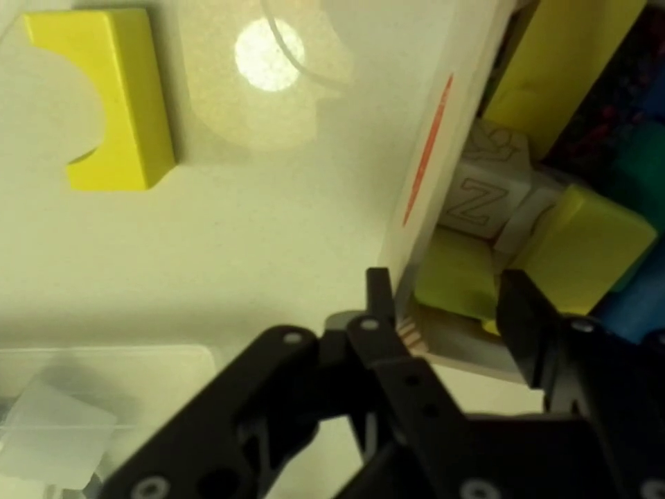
- Could you estimate how far the yellow block at pixel (x=456, y=277) is from the camera in cm?
- About 17.4 cm.
- What depth does the camera see the box at pixel (x=464, y=90) at in cm?
- About 13.4 cm.
- How far off is the spot at pixel (x=564, y=50) from whoever took this picture in cm?
- About 16.3 cm.
